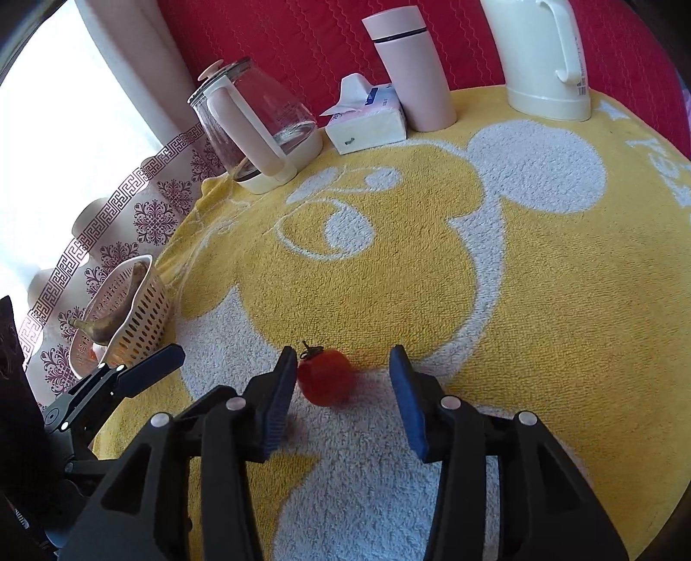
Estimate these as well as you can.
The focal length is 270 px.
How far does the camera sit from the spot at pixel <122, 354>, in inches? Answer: 7.1
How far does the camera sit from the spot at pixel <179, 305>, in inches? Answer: 10.0
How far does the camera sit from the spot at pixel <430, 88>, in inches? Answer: 8.7
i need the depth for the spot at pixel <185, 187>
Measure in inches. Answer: 25.3
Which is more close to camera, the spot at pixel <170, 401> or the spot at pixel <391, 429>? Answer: spot at pixel <391, 429>
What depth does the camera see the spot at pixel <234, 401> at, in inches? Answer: 3.0
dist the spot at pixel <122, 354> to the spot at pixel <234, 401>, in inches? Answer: 8.1
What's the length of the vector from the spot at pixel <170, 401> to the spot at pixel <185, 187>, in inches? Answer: 26.7
